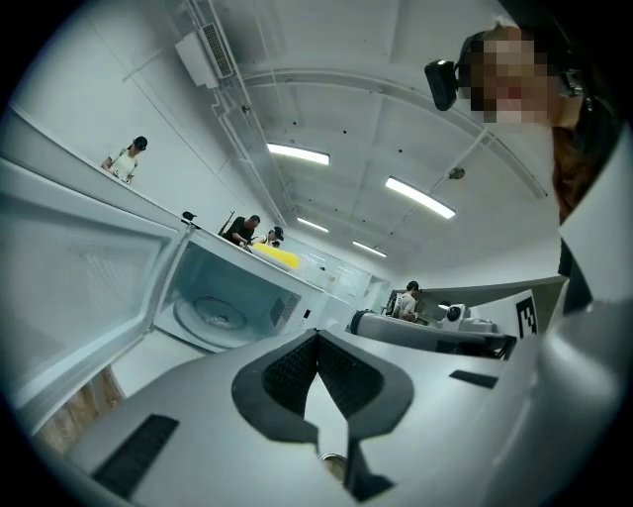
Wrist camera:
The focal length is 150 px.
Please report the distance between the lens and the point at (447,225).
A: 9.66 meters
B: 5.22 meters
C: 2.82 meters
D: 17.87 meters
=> C
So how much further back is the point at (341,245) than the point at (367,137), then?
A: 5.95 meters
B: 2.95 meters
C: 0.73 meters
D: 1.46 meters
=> B
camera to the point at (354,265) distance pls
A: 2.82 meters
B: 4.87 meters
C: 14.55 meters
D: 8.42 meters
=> B
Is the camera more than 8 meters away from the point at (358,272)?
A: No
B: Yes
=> A
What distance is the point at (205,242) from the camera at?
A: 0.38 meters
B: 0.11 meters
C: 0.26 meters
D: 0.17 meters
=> C
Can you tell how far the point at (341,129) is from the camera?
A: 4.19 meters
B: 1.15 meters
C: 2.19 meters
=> C
